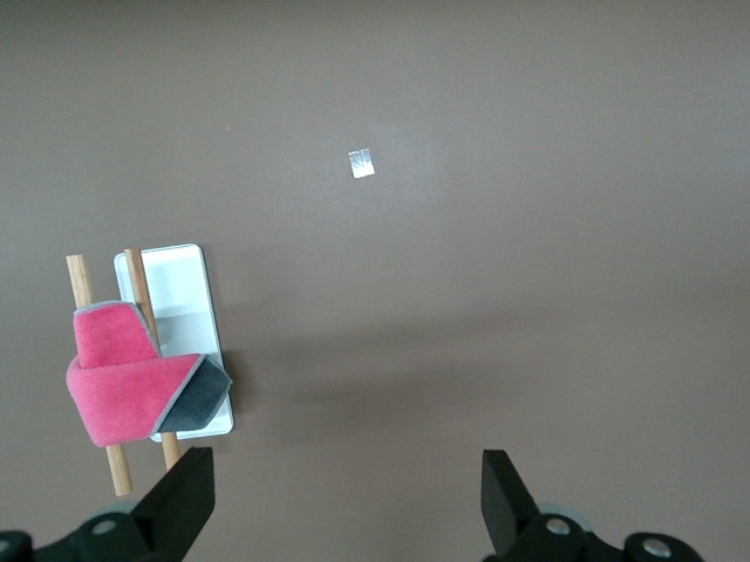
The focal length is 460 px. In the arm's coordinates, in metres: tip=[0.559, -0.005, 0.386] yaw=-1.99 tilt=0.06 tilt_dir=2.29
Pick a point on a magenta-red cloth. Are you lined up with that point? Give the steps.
Magenta-red cloth: pixel (123, 386)
Going straight down, the gripper lands at: (378, 291)
Gap right in the picture: about -0.243 m
Gap up in the picture: about -0.068 m
Picture right, in the arm's axes = (cos(yaw), sin(yaw)) = (cos(-1.99), sin(-1.99)) = (-0.407, -0.913)
Picture up, in the arm's axes = (-sin(yaw), cos(yaw)) = (0.913, -0.407)
Move = gap right * picture right + gap up * picture up = -0.243 * (-0.407, -0.913) + (-0.068) * (0.913, -0.407) = (0.037, 0.250) m
New position = tip + move = (0.559, -0.005) + (0.037, 0.250) = (0.596, 0.245) m
Length of the move = sqrt(0.037^2 + 0.250^2) = 0.253 m
Lined up (within 0.02 m)? 0.253 >= 0.02, so no
